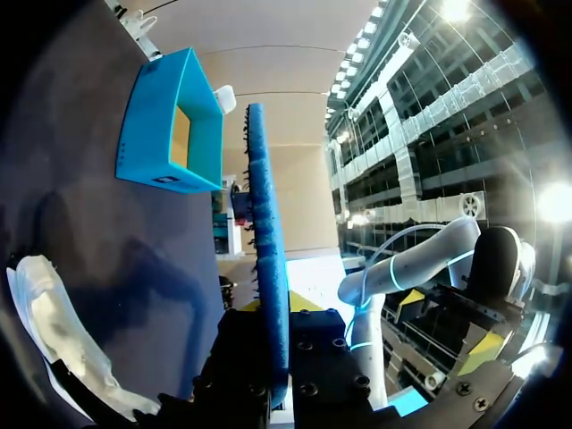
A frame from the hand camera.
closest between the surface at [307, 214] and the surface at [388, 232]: surface at [307, 214]
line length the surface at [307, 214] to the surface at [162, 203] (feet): 6.8
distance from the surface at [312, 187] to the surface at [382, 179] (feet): 15.2
